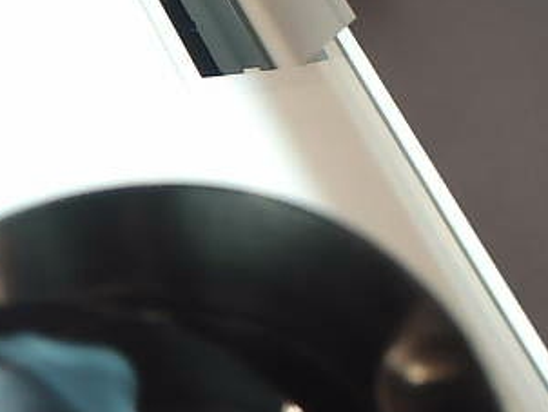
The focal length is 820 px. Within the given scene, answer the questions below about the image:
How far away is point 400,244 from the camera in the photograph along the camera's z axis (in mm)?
530

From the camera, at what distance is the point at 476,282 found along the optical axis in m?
0.552

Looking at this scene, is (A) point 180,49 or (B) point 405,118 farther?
(B) point 405,118

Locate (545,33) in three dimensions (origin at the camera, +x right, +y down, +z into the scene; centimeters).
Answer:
(15.7, -10.0, 47.0)

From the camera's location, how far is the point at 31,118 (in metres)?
0.420

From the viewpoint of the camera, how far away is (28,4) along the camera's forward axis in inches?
17.94

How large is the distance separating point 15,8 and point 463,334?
329mm

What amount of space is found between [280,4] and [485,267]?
0.755 feet

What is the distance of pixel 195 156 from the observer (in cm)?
46.8

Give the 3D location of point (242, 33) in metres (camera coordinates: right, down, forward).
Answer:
(-0.021, -0.115, 0.548)

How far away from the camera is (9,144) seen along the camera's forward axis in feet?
1.333

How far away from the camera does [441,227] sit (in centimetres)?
56.2

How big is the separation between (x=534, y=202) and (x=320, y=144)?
139 millimetres

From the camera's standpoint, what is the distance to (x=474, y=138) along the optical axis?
0.523 meters

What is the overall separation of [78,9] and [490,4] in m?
0.245

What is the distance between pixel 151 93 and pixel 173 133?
2.8cm

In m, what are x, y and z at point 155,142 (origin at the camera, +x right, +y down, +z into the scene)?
(-0.066, -0.035, 0.457)

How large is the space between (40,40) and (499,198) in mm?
292

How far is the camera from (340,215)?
1.676 ft
